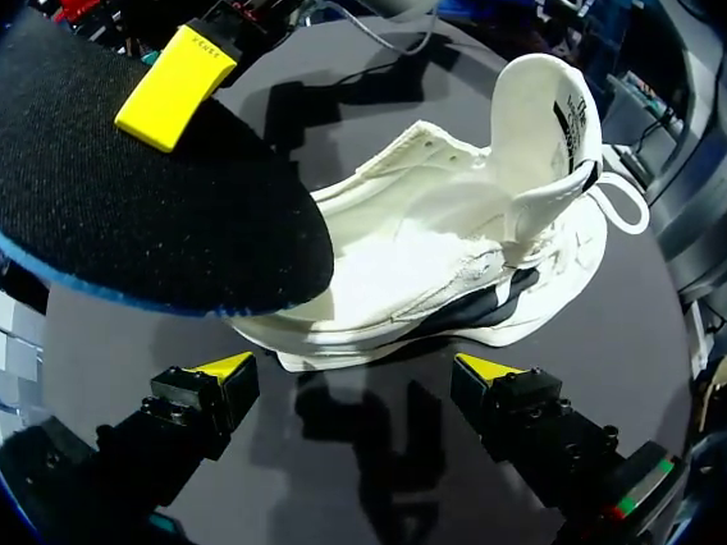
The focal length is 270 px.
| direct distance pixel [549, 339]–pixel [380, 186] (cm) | 17.8 |
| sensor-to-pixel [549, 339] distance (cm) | 17.6 |
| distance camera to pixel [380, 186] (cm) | 13.2 |
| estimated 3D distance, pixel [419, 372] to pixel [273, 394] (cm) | 10.7 |
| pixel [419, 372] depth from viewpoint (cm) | 17.9 |
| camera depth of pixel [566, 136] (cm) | 6.5 |
